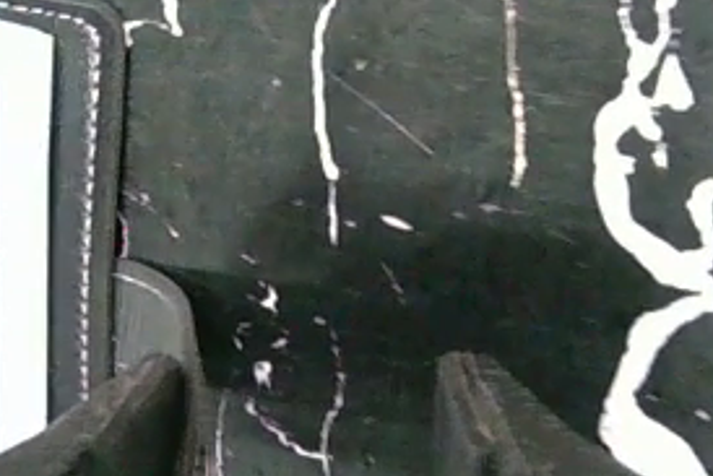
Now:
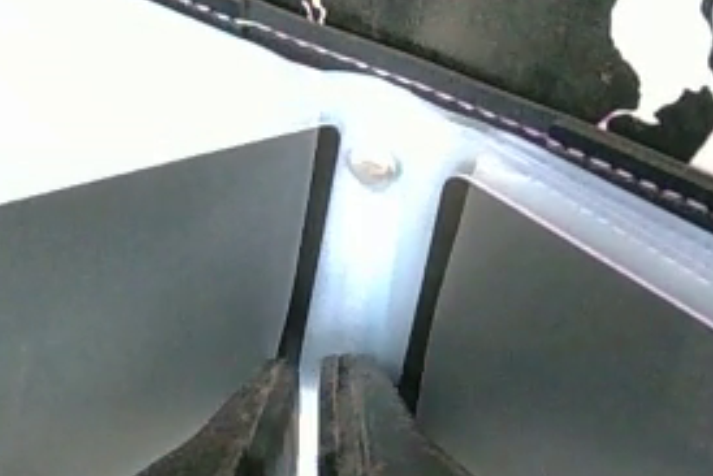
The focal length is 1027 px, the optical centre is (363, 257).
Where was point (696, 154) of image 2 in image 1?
out of view
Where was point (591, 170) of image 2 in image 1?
out of view
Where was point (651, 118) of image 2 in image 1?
out of view
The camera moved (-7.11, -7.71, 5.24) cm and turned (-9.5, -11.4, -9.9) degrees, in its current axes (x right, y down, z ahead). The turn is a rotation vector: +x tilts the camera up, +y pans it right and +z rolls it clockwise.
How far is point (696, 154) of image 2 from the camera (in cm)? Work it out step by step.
Match in image 1: out of view, so can't triangulate
Depth ≈ 11.2 cm
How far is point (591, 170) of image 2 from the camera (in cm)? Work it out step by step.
Match in image 1: out of view, so can't triangulate
Depth ≈ 11.6 cm
